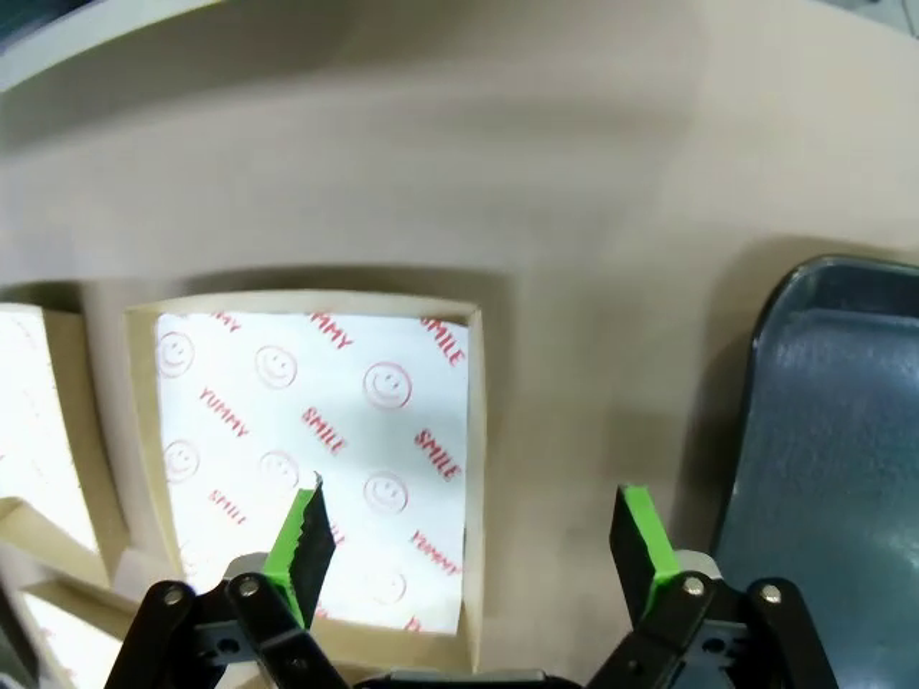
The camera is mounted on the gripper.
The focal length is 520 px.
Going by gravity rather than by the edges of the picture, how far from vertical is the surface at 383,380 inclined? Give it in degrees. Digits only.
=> 88
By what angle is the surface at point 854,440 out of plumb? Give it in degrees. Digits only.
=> 89
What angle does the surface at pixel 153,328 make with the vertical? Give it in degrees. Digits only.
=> 43
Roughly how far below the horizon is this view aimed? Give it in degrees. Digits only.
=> 75
